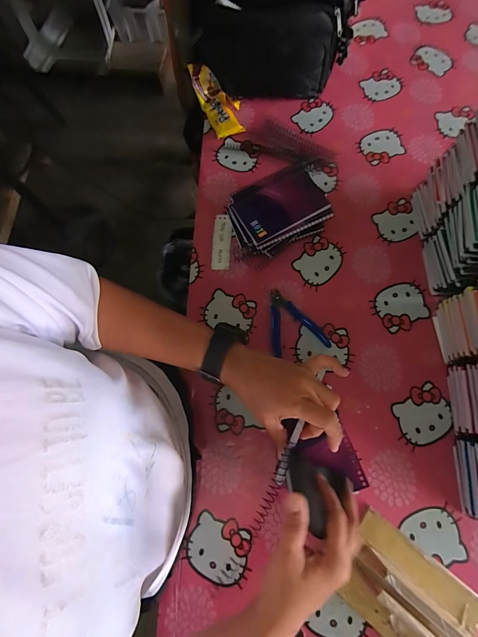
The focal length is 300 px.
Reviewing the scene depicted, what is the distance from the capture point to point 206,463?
0.424m

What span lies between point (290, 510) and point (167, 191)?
1.553 meters

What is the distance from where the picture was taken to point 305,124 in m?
0.587

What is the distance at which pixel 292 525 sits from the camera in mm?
266

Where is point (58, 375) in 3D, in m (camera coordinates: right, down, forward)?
(-0.122, 0.039, 0.205)

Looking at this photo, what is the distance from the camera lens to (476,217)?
0.366 meters

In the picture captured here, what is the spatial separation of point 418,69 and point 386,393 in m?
0.670

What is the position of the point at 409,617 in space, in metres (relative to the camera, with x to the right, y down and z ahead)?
(0.171, 0.301, 0.303)

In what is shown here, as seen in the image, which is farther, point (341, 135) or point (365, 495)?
point (341, 135)

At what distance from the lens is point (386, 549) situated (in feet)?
1.229

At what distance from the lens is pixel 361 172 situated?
55.4 cm

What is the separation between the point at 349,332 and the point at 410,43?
2.168ft

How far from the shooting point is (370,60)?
2.027ft

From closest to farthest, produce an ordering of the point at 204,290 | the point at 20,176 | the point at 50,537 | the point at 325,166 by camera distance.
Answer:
the point at 50,537
the point at 204,290
the point at 325,166
the point at 20,176

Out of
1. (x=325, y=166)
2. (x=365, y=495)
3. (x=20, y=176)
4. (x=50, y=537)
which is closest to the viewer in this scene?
(x=50, y=537)

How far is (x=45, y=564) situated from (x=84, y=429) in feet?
0.234

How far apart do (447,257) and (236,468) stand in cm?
42.4

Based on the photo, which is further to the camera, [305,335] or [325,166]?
[325,166]

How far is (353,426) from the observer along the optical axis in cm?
42.9

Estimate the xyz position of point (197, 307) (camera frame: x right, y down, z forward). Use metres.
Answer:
(-0.067, -0.018, 0.489)

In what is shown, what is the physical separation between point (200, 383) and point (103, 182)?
1533 mm

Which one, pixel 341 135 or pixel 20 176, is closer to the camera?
pixel 341 135

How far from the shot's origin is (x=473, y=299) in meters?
0.402
